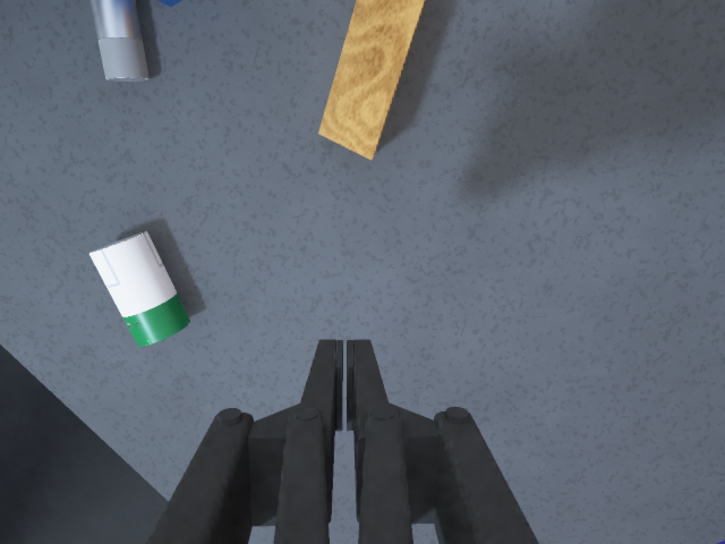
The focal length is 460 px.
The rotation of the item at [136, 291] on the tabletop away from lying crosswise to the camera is 71 deg.
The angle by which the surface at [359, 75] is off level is 57 deg.
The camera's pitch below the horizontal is 72 deg.
